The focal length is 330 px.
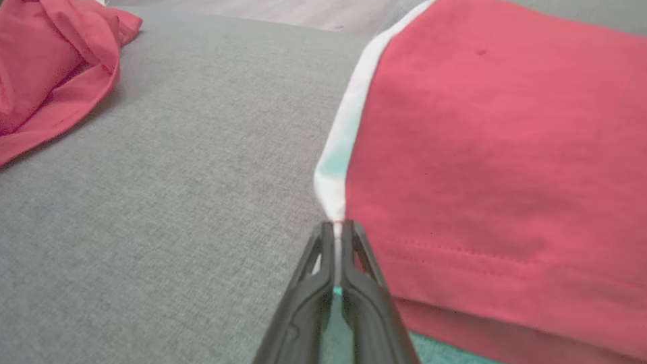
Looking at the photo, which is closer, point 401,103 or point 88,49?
point 401,103

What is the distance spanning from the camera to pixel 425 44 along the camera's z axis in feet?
0.401

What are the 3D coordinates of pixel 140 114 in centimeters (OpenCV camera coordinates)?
(-10.6, -3.9, 19.9)

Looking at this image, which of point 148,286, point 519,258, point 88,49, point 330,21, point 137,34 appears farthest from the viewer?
point 330,21

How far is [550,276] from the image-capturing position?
8.6cm

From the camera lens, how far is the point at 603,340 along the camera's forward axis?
0.255 feet

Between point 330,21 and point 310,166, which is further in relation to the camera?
point 330,21

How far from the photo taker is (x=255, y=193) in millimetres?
144

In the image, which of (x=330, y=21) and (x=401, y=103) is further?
(x=330, y=21)

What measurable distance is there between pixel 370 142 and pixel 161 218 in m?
0.091

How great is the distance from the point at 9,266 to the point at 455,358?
0.167m

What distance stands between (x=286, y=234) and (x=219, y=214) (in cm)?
3.1

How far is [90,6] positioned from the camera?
25.6 cm

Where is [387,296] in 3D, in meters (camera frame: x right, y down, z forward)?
(0.014, 0.026, 0.073)

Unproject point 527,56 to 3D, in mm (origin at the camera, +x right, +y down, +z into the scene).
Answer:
(76, -47, 123)

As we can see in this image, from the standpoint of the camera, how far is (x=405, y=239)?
0.102 meters

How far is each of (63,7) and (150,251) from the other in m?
0.204

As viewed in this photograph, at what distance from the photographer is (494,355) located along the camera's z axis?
0.297ft

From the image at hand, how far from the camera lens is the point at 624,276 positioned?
0.266ft

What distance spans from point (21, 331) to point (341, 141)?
0.413 feet

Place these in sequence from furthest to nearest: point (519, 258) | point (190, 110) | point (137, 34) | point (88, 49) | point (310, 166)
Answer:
point (137, 34)
point (88, 49)
point (190, 110)
point (310, 166)
point (519, 258)

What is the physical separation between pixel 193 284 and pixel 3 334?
6.6 cm

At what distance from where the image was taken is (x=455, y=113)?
106mm
